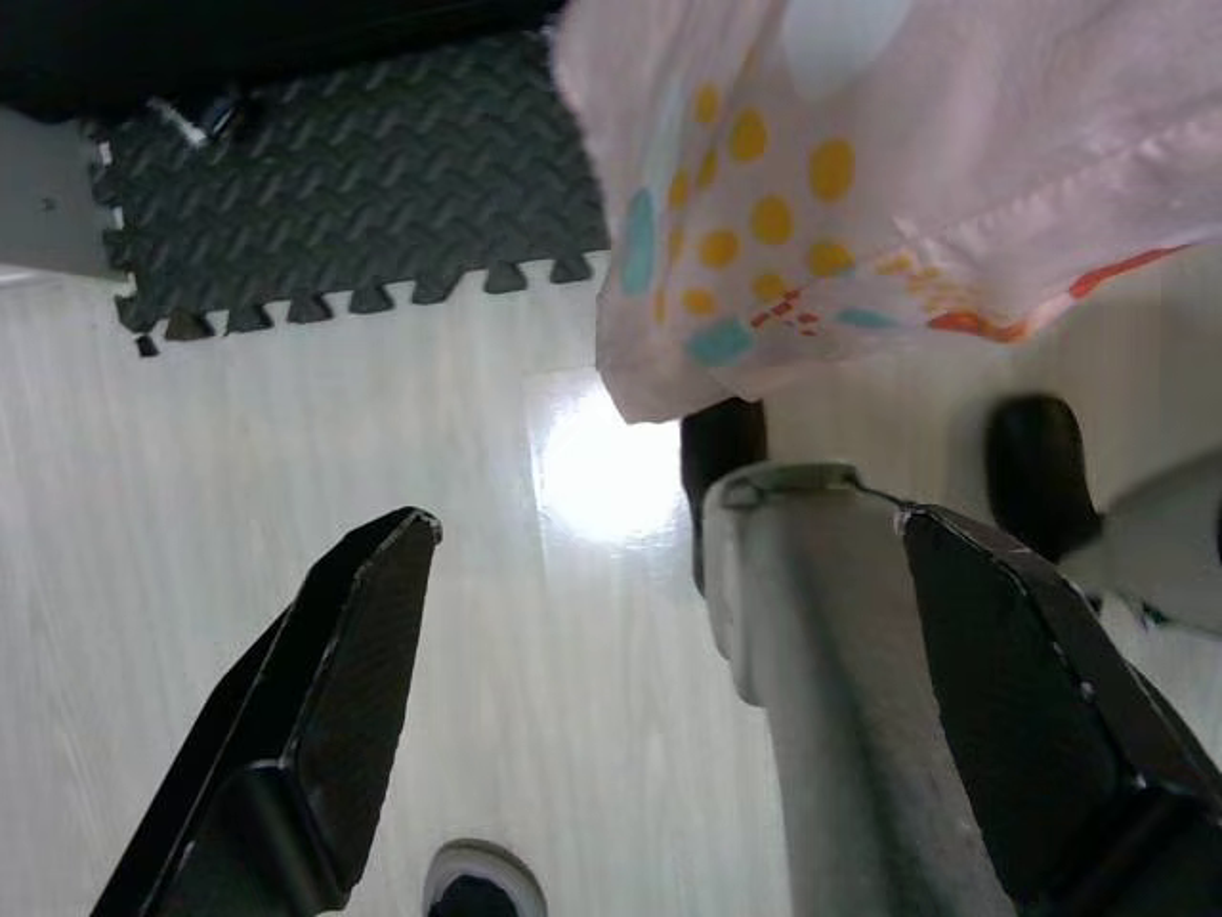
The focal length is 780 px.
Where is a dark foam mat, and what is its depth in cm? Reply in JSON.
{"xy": [327, 190], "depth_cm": 61.3}
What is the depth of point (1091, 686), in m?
0.072
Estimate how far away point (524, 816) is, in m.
0.722
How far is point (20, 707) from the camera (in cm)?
76.7
